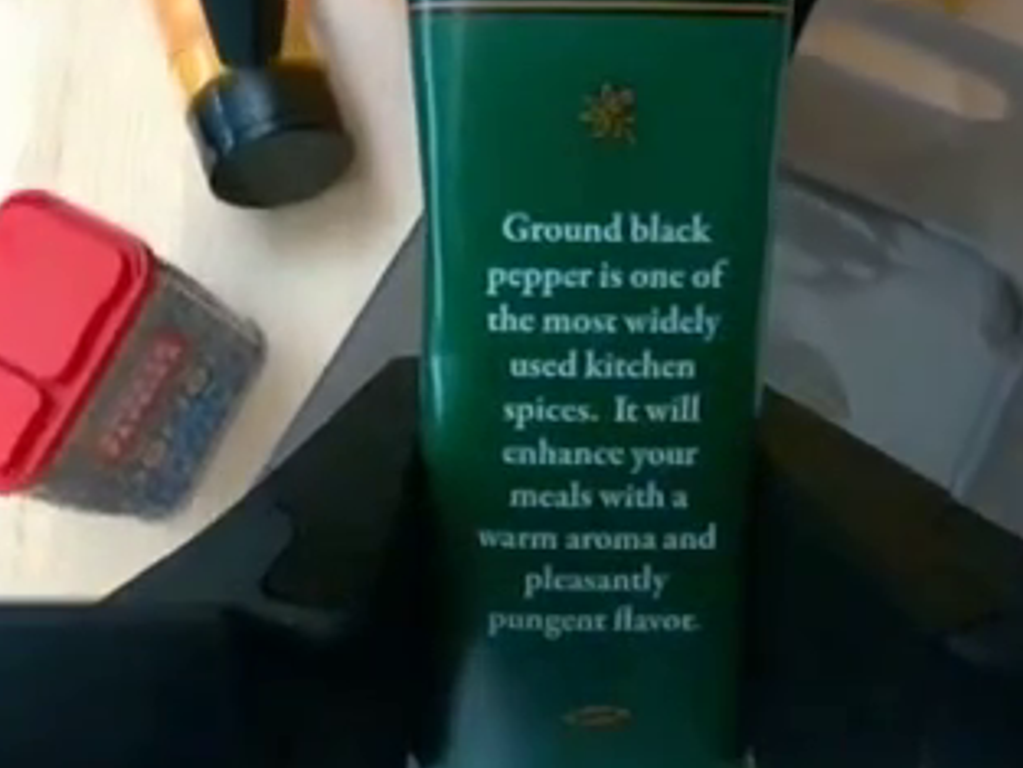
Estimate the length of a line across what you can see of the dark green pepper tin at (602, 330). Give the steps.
Real size ≈ 2.6 cm
Edge pixels: (423, 330), (759, 330)
Size in the image = 759 - 423 = 336 px
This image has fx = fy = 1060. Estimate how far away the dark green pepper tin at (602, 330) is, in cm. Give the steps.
Depth = focal length × real size / size in the image = 1060 × 2.6 / 336 = 8.2 cm
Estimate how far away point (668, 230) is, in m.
0.080
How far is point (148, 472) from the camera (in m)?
0.285
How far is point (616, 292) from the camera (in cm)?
8.0
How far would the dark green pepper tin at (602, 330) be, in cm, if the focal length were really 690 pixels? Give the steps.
Depth = focal length × real size / size in the image = 690 × 2.6 / 336 = 5.3 cm
